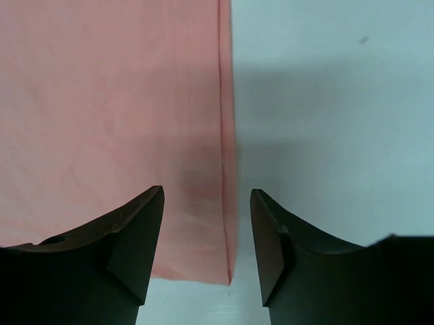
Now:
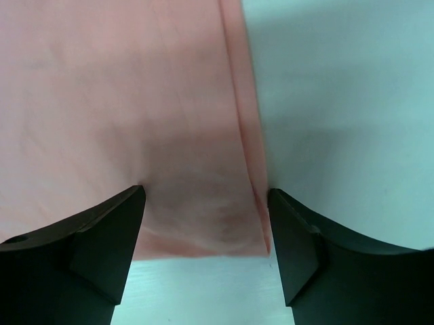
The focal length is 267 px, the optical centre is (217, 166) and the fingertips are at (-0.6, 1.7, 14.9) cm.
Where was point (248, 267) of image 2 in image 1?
[212, 292]
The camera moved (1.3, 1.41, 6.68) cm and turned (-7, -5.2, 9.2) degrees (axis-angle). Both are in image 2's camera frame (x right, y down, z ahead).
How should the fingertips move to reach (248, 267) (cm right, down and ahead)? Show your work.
In image 1: (212, 292)
Lens distortion: small, but the shift is too small to rely on once the turn is undone
Depth ≈ 18.7 cm
Right of the camera = (x - centre x) * depth / focal length = (248 - 217) * 18.7 / 267 = 2.2 cm
Down from the camera = (y - centre y) * depth / focal length = (267 - 166) * 18.7 / 267 = 7.1 cm
Offset = (right, down, depth) - fingertips = (2.2, 7.1, 18.7) - (-0.6, 1.7, 14.9) = (2.8, 5.4, 3.8) cm
Between the fingers? no
